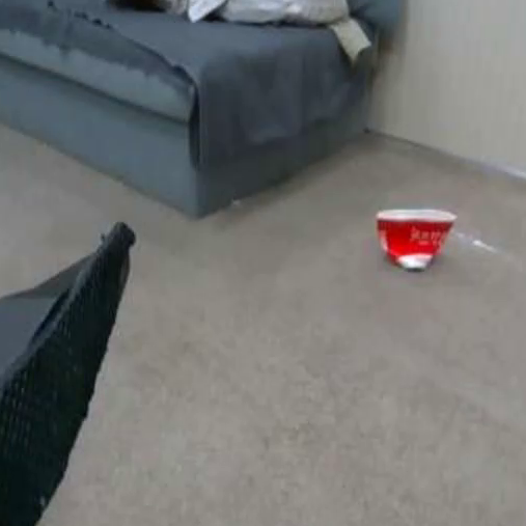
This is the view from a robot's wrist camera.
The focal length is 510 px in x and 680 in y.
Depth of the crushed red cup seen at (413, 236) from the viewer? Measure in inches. Approx. 39.5 inches.
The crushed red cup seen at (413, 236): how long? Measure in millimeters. Approx. 130 millimeters.
